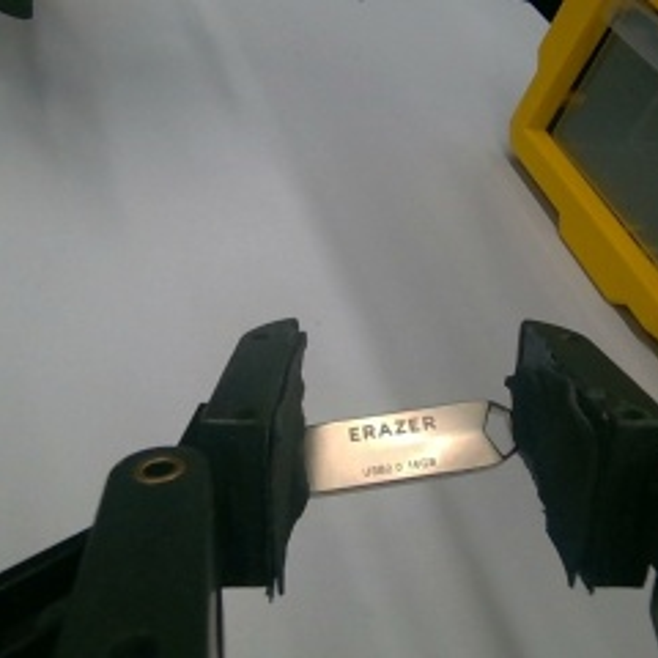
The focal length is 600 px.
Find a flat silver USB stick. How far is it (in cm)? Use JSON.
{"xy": [401, 445], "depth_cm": 8.5}
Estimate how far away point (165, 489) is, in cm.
6.1
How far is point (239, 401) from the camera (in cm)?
7.5
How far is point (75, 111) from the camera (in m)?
0.270
